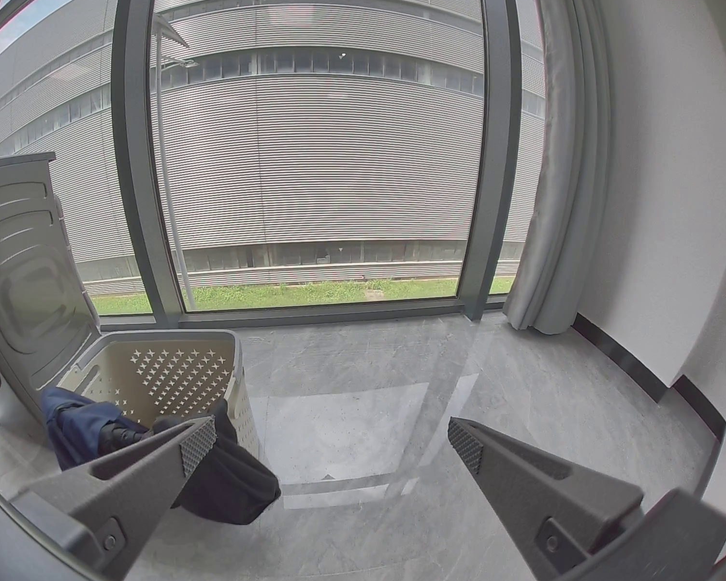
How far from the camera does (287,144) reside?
0.854m

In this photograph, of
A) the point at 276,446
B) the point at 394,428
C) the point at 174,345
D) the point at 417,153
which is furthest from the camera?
the point at 417,153

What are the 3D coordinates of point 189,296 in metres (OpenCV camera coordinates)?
(-0.812, 0.027, 1.013)

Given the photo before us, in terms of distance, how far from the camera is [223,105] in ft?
2.354

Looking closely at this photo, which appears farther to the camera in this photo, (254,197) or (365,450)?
(254,197)

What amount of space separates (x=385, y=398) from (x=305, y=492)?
0.385 meters

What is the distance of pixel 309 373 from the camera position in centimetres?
85.6

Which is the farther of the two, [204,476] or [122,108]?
[122,108]

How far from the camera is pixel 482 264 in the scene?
1.148 meters

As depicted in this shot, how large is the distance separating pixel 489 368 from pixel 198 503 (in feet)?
3.317

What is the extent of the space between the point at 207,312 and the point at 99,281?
606mm

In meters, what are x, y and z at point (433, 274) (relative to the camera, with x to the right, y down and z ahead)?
(0.363, -0.080, 1.284)

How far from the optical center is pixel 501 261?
1255 mm

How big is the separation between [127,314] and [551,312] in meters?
2.100

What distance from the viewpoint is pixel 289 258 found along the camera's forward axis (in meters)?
1.065

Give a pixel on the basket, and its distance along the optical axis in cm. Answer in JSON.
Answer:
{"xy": [161, 373], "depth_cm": 47.7}

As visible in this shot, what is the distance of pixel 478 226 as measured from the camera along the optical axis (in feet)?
3.761

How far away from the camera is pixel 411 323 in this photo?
1201 millimetres
